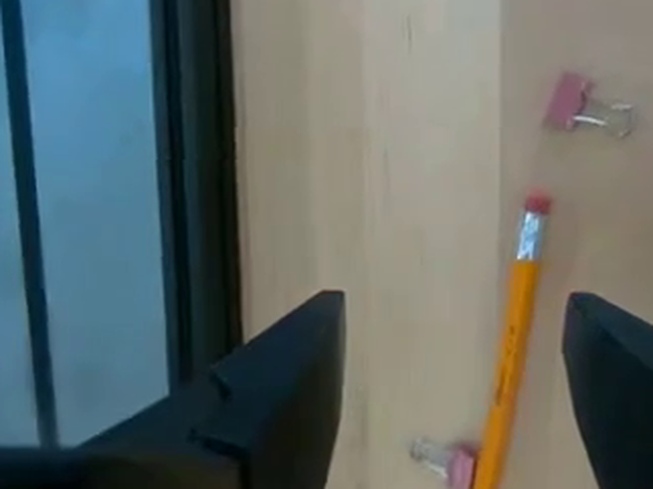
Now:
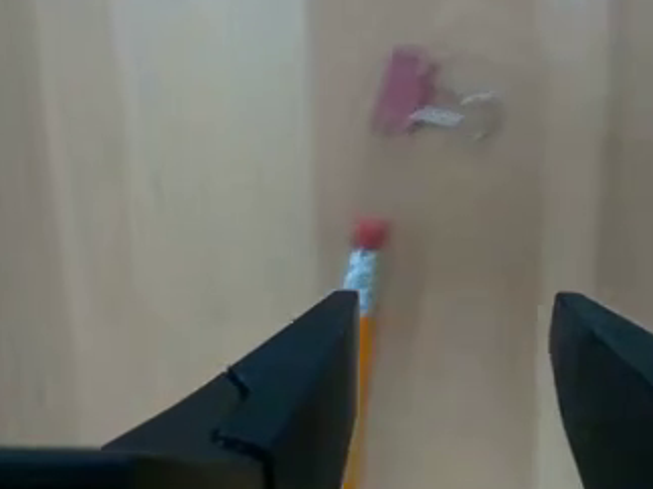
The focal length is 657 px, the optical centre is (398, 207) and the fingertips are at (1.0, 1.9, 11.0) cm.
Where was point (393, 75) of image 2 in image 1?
[560, 89]
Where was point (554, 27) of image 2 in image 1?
out of view
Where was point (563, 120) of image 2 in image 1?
out of view
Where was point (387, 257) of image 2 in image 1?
[551, 220]
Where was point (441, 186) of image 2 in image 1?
[593, 170]
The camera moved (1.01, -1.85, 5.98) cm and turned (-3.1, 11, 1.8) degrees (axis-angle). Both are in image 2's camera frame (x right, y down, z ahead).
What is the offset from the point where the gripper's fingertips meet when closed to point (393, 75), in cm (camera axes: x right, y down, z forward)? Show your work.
Match in image 1: (560, 89)
Lens distortion: small
Corrected for the turn = (560, 89) rotated by (3.1, -11, -1.8) degrees = (428, 53)
Disparity in x = 428 - 393 = 35 px
Pixels from centre = 428 - 398 = 30 px
Depth = (focal length * move right - pixels from centre * move ahead) / disparity = (657 * 1.01 - 30 * 5.98) / 35 = (663.57 - 179.4) / 35 = 484.17 / 35 = 13.8 cm
Right of the camera = (x - centre x) * depth / focal length = (393 - 398) * 13.8 / 657 = -0.1 cm
Down from the camera = (y - centre y) * depth / focal length = (75 - 207) * 13.8 / 657 = -2.8 cm
Offset = (right, down, depth) - fingertips = (-0.1, -2.8, 13.8) - (1.0, 1.9, 11.0) = (-1.1, -4.7, 2.8) cm
Between the fingers? no
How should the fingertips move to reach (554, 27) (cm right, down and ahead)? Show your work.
Match in image 1: out of view, so can't triangulate
Estimated depth ≈ 12.9 cm
Right of the camera = (x - centre x) * depth / focal length = (554 - 398) * 12.9 / 657 = 3.1 cm
Down from the camera = (y - centre y) * depth / focal length = (27 - 207) * 12.9 / 657 = -3.5 cm
Offset = (right, down, depth) - fingertips = (3.1, -3.5, 12.9) - (1.0, 1.9, 11.0) = (2.1, -5.4, 1.9) cm
Between the fingers? no
